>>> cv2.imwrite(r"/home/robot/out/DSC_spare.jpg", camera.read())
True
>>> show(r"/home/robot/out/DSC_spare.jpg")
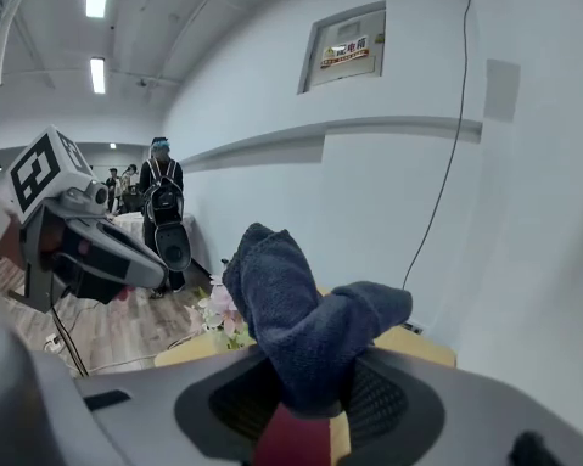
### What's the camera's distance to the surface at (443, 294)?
The surface at (443, 294) lies at roughly 538 mm from the camera.

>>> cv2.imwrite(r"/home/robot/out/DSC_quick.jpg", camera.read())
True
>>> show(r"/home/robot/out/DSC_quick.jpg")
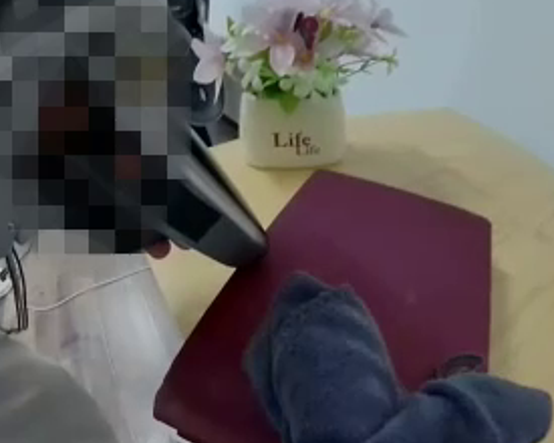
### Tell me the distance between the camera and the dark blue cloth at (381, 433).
The range from the camera to the dark blue cloth at (381, 433) is 67 mm.

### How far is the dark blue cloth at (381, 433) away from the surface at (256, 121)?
The Euclidean distance from the dark blue cloth at (381, 433) to the surface at (256, 121) measures 332 mm.

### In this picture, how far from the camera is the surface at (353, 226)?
The distance between the lens and the surface at (353, 226) is 213 mm.

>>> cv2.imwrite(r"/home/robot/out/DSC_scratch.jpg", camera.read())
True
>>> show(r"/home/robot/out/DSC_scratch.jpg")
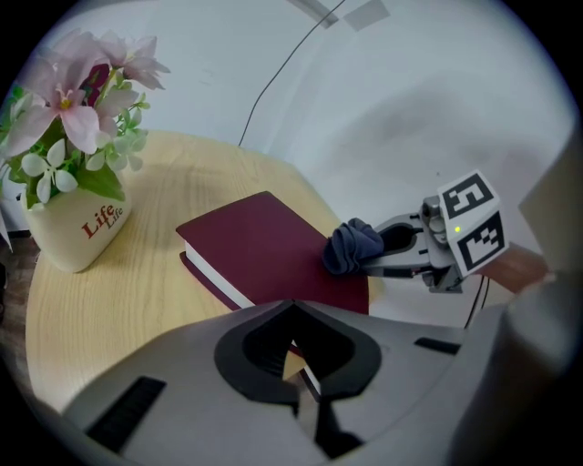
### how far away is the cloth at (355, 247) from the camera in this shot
The camera's distance to the cloth at (355, 247) comes out to 148 mm.

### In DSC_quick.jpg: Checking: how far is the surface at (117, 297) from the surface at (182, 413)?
The surface at (117, 297) and the surface at (182, 413) sit about 1330 mm from each other.

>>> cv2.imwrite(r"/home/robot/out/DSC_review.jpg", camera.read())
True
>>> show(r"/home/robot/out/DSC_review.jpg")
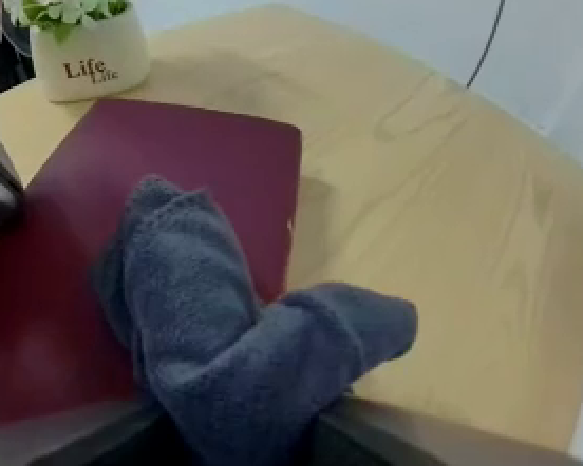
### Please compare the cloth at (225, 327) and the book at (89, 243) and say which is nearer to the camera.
Depth-wise, of the cloth at (225, 327) and the book at (89, 243), the nearer is the cloth.

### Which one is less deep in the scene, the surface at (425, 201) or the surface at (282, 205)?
From the camera's viewpoint, the closer of the surface at (425, 201) and the surface at (282, 205) is the surface at (282, 205).

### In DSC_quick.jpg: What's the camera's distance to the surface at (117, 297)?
Looking through the camera, the surface at (117, 297) is about 1280 mm away.

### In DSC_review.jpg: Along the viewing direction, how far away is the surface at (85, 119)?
Measured from the camera, the surface at (85, 119) is 189 mm away.

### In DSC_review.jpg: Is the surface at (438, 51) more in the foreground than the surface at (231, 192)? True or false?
false

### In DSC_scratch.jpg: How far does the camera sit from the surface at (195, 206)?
Measured from the camera, the surface at (195, 206) is 179 mm away.

